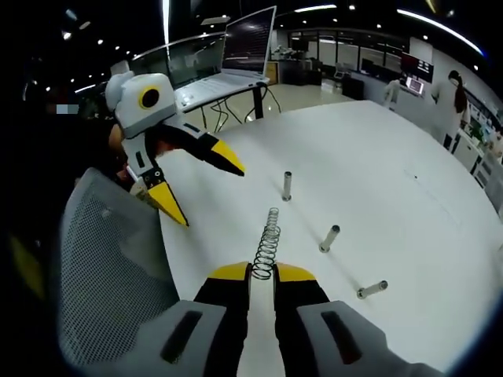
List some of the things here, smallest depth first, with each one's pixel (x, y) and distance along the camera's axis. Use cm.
- metal bolt: [362, 293], 15.9 cm
- metal bolt: [324, 246], 21.2 cm
- metal bolt: [286, 195], 28.4 cm
- gray mesh chair: [342, 71], 362.6 cm

